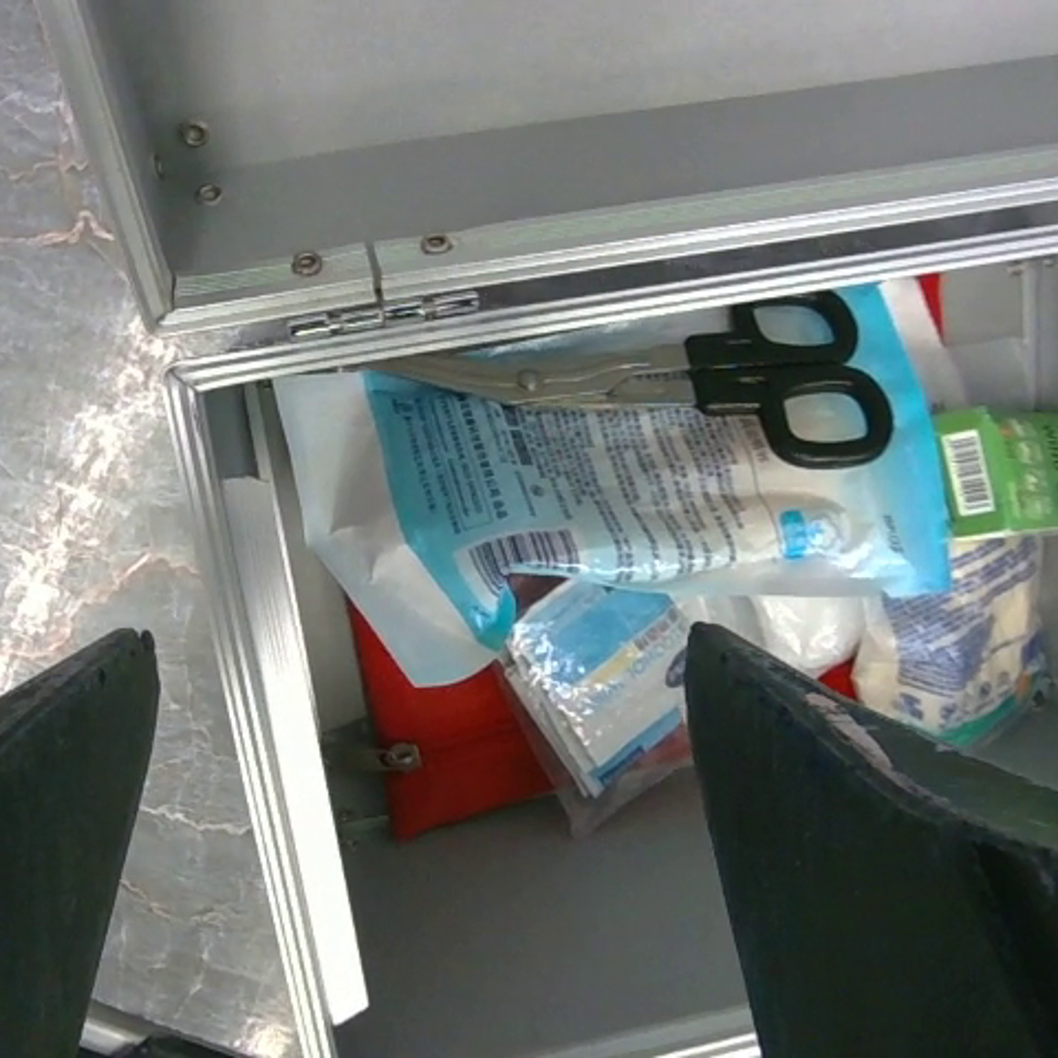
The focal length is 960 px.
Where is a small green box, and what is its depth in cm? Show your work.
Location: (1017, 468)
Edge pixels: (1009, 411), (1021, 534)
Apparent span = √((1021 − 1009)² + (534 − 411)²) = 124 px
Real span ≈ 3.4 cm
Distance from the camera = focal length × real span / apparent span = 960 × 3.4 / 124 = 26.3 cm
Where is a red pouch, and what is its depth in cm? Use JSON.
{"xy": [450, 728], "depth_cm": 27.8}
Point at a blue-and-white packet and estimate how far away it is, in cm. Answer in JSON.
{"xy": [627, 497], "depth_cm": 24.0}
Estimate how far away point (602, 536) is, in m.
0.230
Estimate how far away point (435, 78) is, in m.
0.169
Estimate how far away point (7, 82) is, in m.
0.248
